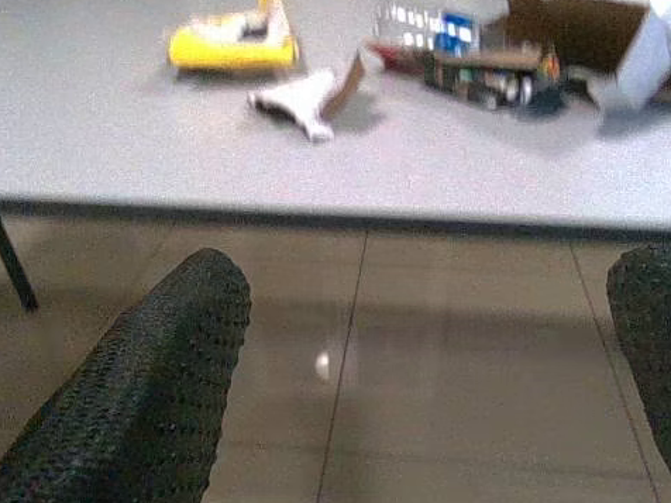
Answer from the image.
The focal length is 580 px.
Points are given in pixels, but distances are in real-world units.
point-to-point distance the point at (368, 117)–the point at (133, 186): 7.0 inches
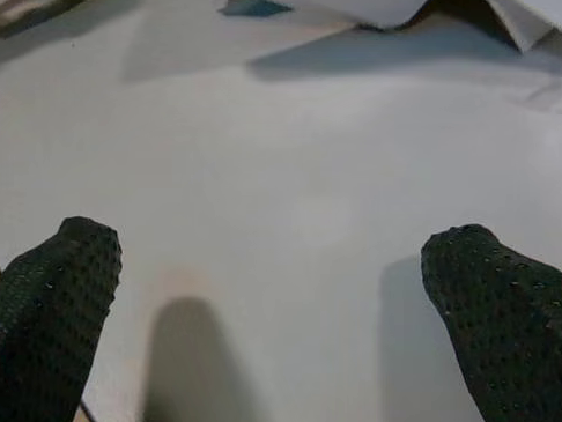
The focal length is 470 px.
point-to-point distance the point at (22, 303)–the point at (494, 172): 4.5 inches
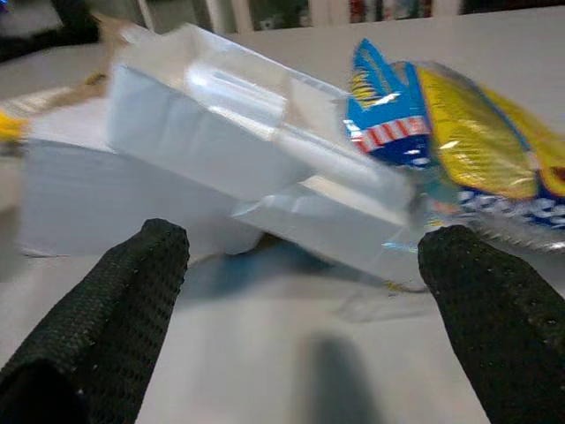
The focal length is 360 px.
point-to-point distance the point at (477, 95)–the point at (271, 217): 4.9 inches
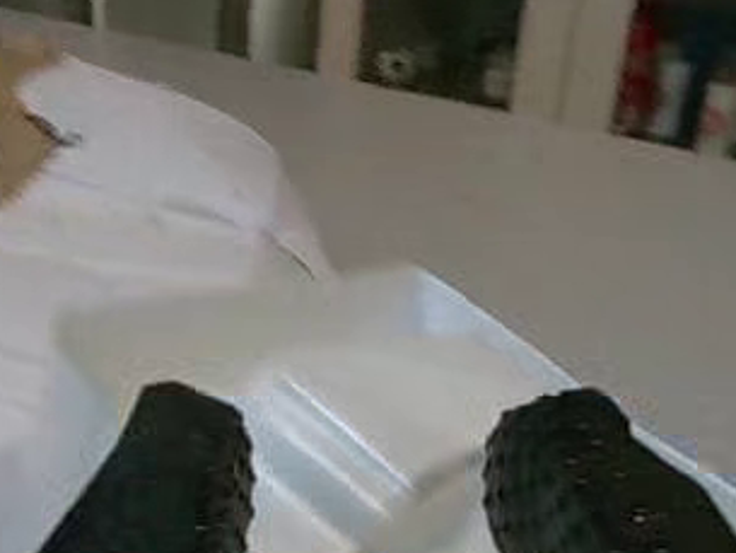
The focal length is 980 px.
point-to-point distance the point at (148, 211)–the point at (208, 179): 1.0 inches
